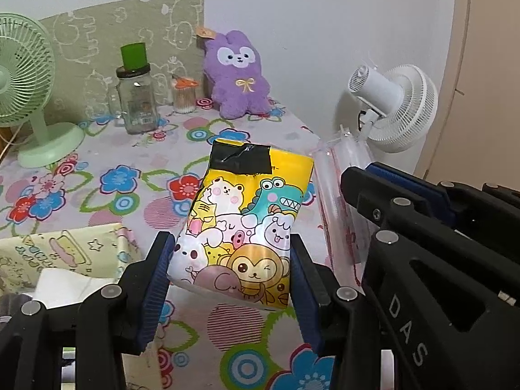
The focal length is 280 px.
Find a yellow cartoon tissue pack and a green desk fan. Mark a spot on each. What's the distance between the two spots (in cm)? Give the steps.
Yellow cartoon tissue pack: at (232, 243), depth ≈ 11.0 cm
Green desk fan: at (5, 57), depth ≈ 32.4 cm
Gap in the image plane ≈ 41.9 cm
Depth gap = 32.4 − 11.0 = 21.4 cm
Straight-line distance = √(gap in the image plane² + depth gap²) = √(41.9² + 21.4²) = 47.0 cm
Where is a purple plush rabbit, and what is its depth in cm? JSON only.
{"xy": [232, 63], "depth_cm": 59.7}
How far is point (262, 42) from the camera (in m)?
0.693
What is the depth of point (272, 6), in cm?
64.2
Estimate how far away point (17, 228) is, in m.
0.350
